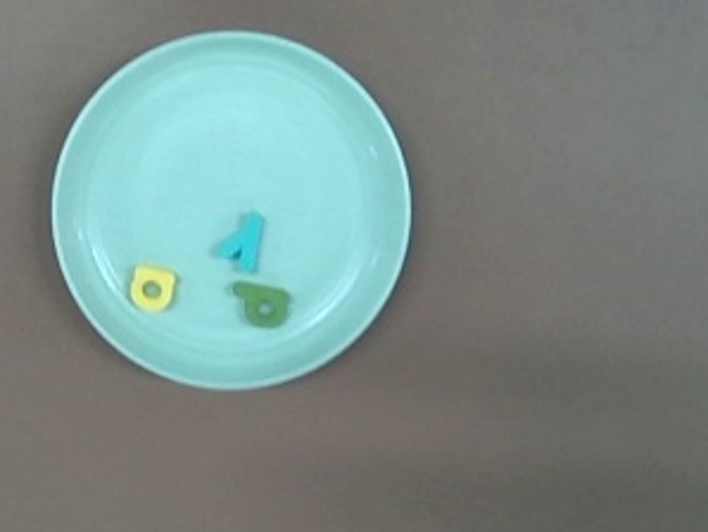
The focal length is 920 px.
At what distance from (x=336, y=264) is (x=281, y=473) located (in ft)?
0.44

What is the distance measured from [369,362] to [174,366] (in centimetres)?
11.6

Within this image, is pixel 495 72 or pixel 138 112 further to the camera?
pixel 495 72

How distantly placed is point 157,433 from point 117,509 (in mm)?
55

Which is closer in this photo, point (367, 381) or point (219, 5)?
point (219, 5)

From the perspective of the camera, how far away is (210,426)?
1.800ft

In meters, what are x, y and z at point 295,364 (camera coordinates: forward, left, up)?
(0.531, 0.034, -0.057)

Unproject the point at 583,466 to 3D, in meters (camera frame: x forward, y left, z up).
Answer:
(0.583, -0.137, -0.122)

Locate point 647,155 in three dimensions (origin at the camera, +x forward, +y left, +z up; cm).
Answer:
(56.0, -16.5, 6.3)

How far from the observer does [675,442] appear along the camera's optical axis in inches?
23.16

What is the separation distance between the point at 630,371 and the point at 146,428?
0.958 feet

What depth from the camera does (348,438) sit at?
56.1 cm

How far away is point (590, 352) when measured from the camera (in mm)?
573

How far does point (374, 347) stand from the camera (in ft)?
1.82

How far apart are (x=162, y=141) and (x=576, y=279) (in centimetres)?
25.4

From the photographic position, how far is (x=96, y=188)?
0.51 metres

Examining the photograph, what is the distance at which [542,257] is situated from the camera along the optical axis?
56.0 cm

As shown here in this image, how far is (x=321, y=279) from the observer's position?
21.22 inches

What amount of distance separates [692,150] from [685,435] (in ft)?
0.56

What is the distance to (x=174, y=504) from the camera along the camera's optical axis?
55.3 centimetres

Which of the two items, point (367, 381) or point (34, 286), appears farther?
point (367, 381)
